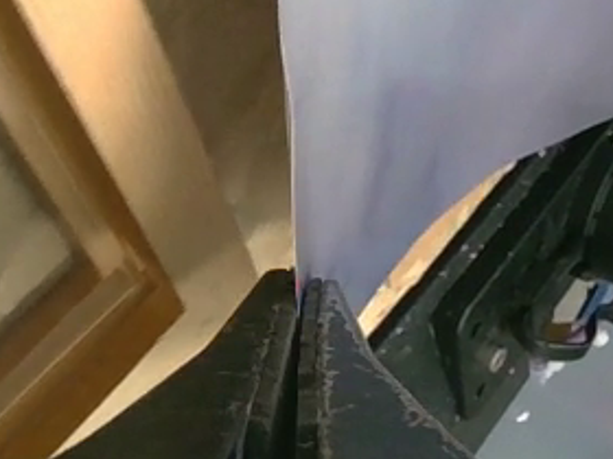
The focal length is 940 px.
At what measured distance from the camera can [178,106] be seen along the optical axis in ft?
0.443

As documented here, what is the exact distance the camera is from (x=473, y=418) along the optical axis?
365 mm

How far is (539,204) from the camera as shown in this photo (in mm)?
321

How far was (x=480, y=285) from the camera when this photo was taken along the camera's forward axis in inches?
12.14

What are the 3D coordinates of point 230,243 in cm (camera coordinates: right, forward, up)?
(-1.2, 15.9, -0.2)

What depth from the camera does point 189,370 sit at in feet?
0.341

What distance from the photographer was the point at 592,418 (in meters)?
0.542

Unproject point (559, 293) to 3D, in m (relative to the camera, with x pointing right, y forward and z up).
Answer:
(0.096, 0.355, -0.024)

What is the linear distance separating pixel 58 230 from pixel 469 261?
18.1cm

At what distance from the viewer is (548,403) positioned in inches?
17.71

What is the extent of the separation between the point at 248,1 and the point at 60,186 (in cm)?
4.8

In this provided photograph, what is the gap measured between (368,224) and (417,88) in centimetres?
3.3

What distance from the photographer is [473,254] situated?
0.311m

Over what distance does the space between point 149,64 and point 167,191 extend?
0.022 meters

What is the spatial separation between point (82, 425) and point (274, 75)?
74 millimetres

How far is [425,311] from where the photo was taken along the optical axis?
0.984ft

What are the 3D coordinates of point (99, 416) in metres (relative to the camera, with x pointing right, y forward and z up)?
(-0.033, 0.154, -0.029)
